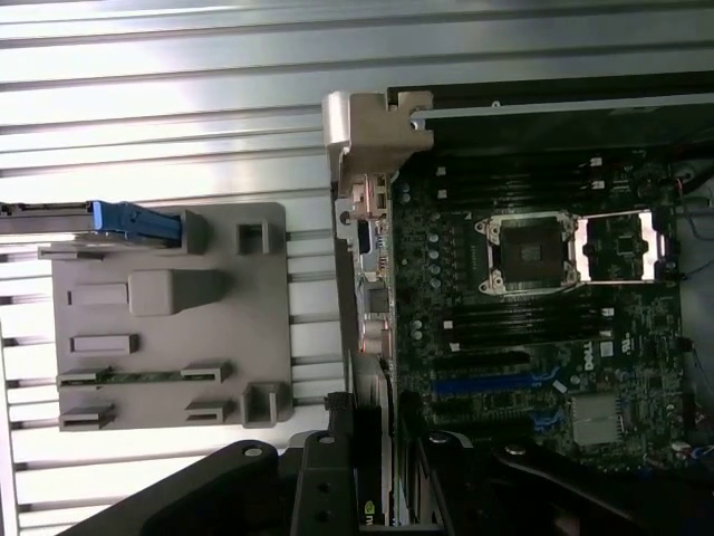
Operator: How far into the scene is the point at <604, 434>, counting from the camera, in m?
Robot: approximately 0.405m
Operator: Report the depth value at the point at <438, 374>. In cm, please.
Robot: approximately 40.5cm
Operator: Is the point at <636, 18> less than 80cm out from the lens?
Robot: yep
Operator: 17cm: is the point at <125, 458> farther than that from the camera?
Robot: yep
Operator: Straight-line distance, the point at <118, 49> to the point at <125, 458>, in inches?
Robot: approximately 15.4in
